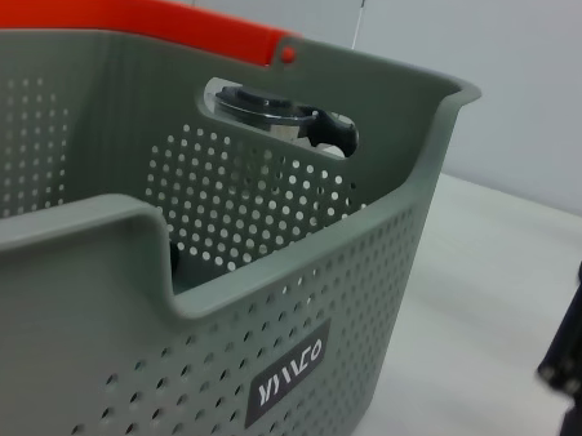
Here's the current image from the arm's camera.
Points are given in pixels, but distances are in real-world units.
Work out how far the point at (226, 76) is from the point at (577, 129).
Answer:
Around 53 centimetres.
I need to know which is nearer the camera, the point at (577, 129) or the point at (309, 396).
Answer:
The point at (309, 396).
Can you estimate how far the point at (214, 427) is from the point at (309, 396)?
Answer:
Around 7 centimetres.
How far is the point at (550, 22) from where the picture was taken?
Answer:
Around 87 centimetres.
